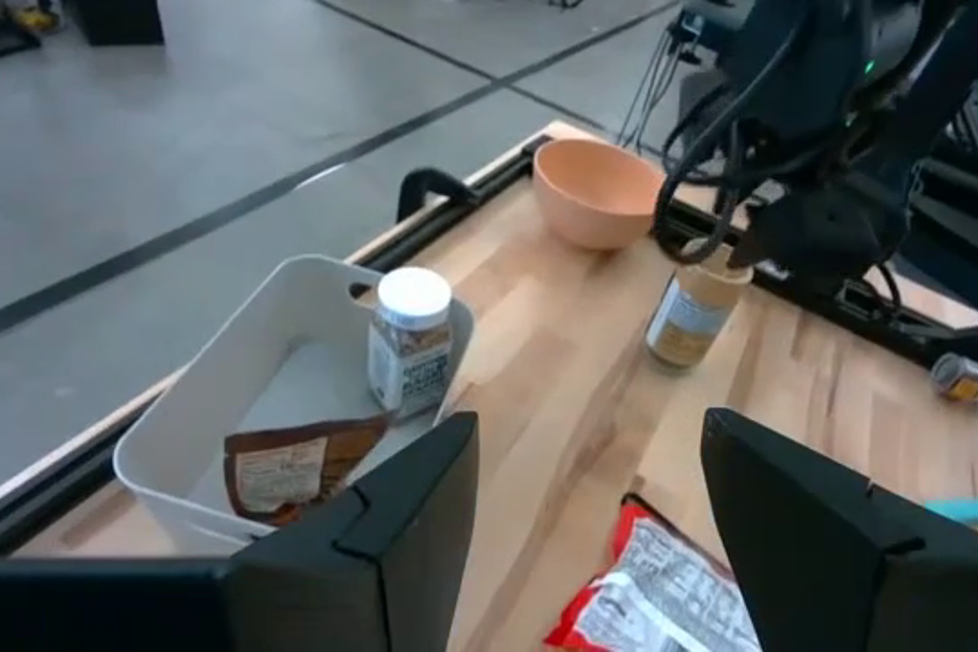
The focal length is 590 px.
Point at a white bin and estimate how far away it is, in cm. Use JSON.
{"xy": [274, 377], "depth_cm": 42.1}
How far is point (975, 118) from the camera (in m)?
1.047
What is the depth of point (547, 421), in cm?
45.7
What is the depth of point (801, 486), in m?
0.074
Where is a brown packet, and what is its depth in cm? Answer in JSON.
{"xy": [290, 464], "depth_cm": 28.0}
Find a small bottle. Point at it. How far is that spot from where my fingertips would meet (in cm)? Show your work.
Where the fingertips would meet: at (593, 434), depth: about 11.0 cm
Small bottle: at (412, 335), depth: about 36.0 cm
Forward = object depth - fingertip depth = 36.0 - 11.0 = 25.0 cm
Right of the fingertips: about -8.8 cm
Down from the fingertips: about -1.7 cm
Distance = sqrt(forward^2 + right^2 + down^2) = sqrt(25.0^2 + (-8.8)^2 + (-1.7)^2) = 26.6 cm
